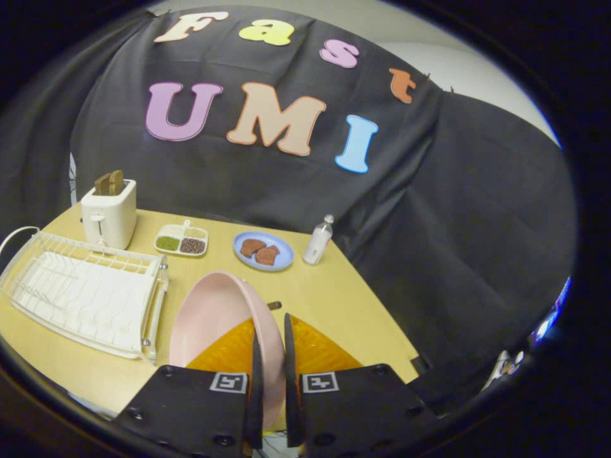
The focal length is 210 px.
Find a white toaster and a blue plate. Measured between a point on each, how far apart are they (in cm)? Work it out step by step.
White toaster: pixel (107, 210), depth ≈ 38.6 cm
Blue plate: pixel (286, 256), depth ≈ 67.7 cm
Gap across the image ≈ 47.3 cm
Depth gap = 67.7 − 38.6 = 29.1 cm
Total distance = √(gap across the image² + depth gap²) = √(47.3² + 29.1²) = 55.5 cm
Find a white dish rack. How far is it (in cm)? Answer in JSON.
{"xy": [118, 275], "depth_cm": 38.9}
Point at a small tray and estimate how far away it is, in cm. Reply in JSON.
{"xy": [181, 233], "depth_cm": 64.0}
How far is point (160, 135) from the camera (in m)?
0.665
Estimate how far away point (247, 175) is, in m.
0.843
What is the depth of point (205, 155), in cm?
76.2
